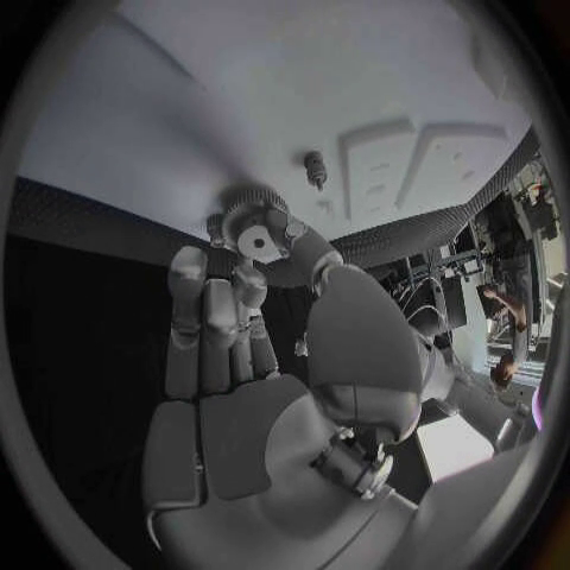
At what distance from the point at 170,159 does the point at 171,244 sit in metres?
0.118

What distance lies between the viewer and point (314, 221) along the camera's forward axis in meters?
0.188

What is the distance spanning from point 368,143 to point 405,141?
1.24 inches

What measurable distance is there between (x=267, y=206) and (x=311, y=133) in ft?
0.176

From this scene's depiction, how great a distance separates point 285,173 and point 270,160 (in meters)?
0.018

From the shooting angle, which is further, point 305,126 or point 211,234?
point 211,234

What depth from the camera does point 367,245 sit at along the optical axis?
0.311 meters

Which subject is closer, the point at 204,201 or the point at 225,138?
the point at 225,138

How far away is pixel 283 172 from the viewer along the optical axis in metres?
0.109

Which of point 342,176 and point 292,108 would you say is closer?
point 292,108

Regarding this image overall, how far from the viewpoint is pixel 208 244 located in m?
0.191

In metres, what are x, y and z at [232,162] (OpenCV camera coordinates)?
(-0.032, -0.064, 0.091)

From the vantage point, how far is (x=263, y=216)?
0.393 feet

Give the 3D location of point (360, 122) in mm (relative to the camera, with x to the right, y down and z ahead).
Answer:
(48, -78, 71)

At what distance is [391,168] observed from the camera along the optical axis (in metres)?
0.099

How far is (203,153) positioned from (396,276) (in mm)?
1678

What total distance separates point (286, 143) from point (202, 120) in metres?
0.051

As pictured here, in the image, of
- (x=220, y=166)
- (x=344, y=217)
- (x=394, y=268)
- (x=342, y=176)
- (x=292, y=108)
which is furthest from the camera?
(x=394, y=268)

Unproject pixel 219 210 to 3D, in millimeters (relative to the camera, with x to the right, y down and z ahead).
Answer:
(-56, -54, 135)

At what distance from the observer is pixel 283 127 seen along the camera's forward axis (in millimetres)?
75

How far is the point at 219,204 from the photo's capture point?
12.7 cm

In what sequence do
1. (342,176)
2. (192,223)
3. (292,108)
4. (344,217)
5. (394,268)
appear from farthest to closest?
1. (394,268)
2. (344,217)
3. (192,223)
4. (342,176)
5. (292,108)

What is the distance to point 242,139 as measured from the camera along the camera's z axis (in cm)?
7.8
